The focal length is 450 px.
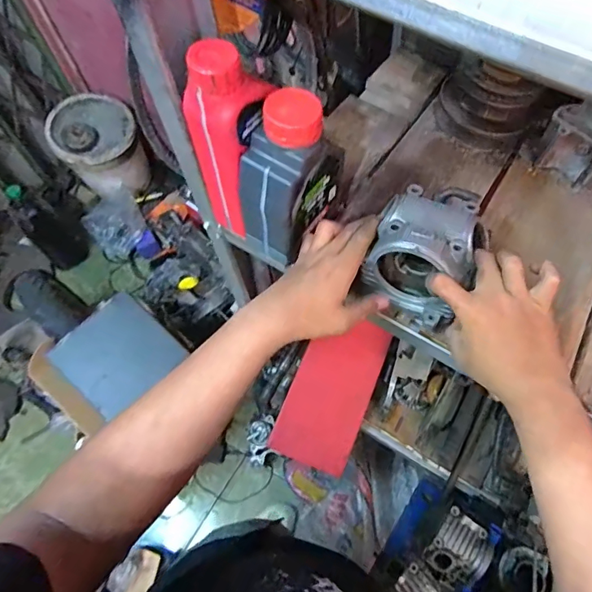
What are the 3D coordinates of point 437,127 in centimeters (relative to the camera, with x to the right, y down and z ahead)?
(21.7, -25.8, 65.5)

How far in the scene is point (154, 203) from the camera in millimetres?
1883

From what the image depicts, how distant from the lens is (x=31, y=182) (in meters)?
1.951

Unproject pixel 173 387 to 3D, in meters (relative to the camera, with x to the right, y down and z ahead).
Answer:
(-0.105, 0.079, 0.424)

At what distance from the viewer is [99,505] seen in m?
0.391

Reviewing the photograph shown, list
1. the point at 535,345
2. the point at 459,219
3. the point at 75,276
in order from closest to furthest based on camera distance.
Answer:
the point at 535,345, the point at 459,219, the point at 75,276

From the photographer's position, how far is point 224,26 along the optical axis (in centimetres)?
44.6

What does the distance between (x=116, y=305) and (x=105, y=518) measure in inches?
32.17

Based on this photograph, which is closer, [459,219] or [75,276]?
[459,219]

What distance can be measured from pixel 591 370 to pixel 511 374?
0.162 metres

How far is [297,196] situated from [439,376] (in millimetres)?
709

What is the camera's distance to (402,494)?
1.135m

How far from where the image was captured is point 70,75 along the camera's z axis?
1.755 meters

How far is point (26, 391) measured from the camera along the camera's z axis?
1.567 m

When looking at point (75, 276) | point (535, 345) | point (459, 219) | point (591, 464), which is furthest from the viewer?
point (75, 276)

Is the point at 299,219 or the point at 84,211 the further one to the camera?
the point at 84,211

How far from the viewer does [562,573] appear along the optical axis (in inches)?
12.94

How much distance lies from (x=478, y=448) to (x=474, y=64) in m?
0.772

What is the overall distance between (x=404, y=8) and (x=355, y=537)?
1.175 meters

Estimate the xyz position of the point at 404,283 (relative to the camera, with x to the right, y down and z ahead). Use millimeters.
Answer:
(126, -15, 507)

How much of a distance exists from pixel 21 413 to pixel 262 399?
0.937 meters

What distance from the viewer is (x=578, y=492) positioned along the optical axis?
1.085ft

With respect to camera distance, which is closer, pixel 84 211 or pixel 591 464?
pixel 591 464
